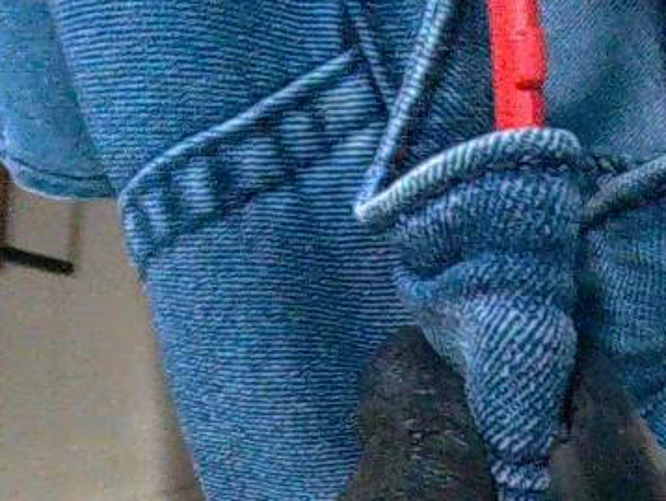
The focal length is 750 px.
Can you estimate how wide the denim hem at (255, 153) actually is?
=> For the denim hem at (255, 153), the width is 1cm.
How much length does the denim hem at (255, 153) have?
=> The physical length of the denim hem at (255, 153) comes to roughly 4cm.
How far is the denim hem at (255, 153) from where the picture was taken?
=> The depth at the denim hem at (255, 153) is 11cm.
